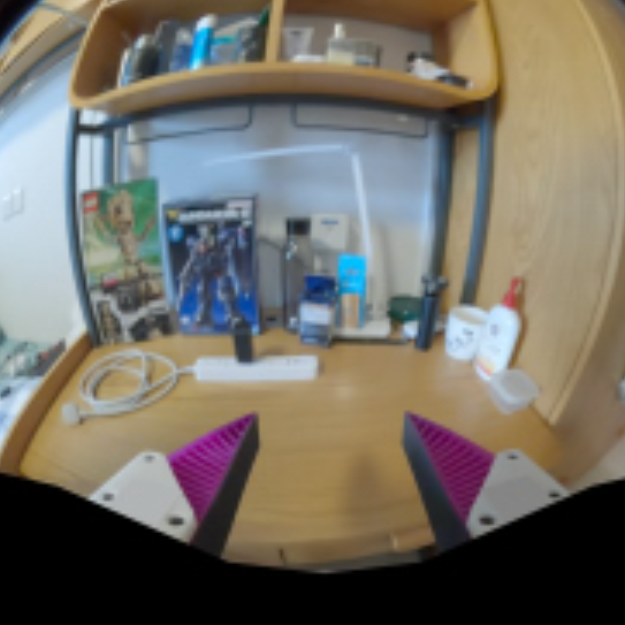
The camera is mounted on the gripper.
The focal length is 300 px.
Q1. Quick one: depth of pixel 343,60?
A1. 376 millimetres.

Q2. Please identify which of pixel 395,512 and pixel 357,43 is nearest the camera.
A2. Pixel 395,512.

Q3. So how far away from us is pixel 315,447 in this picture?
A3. 394 millimetres.

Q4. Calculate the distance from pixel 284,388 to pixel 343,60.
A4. 584 millimetres.

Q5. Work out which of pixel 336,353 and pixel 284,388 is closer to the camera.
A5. Pixel 284,388.

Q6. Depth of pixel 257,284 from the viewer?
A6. 620 millimetres.

